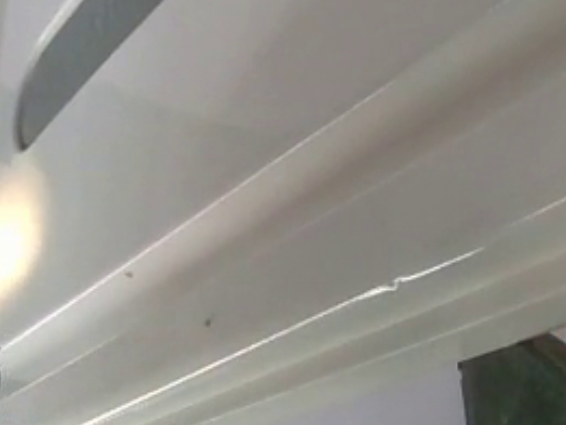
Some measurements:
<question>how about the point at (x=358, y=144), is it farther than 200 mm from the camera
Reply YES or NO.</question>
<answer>NO.</answer>
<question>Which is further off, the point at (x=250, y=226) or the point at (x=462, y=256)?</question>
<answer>point at (x=250, y=226)</answer>
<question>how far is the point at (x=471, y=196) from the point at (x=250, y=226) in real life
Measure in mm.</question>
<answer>43</answer>
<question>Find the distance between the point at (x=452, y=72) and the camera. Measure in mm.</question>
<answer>126</answer>
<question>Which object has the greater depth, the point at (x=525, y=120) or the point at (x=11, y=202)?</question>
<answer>point at (x=11, y=202)</answer>
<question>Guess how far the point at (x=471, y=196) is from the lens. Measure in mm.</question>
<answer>116</answer>
